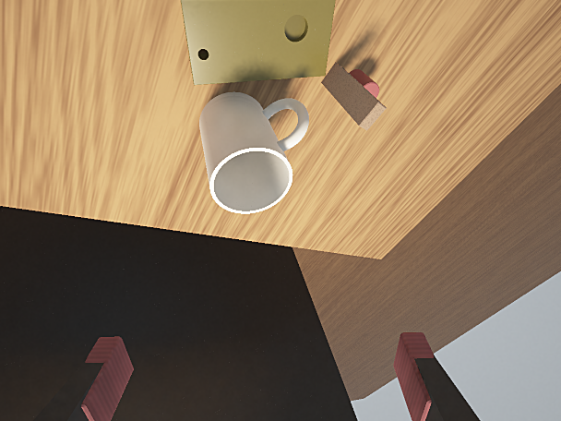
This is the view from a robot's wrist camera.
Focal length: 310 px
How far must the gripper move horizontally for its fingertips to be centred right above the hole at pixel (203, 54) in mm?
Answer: Approx. 27 millimetres.
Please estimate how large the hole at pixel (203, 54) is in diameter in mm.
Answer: Approx. 9 millimetres.
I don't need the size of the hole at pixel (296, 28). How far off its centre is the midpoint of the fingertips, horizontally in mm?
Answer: Approx. 97 millimetres.
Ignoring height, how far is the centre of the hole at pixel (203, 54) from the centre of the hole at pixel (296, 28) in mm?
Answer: Approx. 84 millimetres.
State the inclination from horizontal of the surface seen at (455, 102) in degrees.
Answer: Approx. 0 degrees.
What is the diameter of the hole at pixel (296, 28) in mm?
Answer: Approx. 22 millimetres.
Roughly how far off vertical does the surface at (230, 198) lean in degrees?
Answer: Approx. 0 degrees.
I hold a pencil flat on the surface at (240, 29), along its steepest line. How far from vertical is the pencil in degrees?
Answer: Approx. 90 degrees.
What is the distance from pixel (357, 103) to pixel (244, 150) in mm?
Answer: Approx. 113 millimetres.
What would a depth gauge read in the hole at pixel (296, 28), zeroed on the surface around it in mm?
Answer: Approx. 7 millimetres.
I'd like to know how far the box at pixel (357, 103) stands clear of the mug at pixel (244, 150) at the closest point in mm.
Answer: Approx. 35 millimetres.
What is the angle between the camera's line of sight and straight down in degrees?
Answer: Approx. 47 degrees.
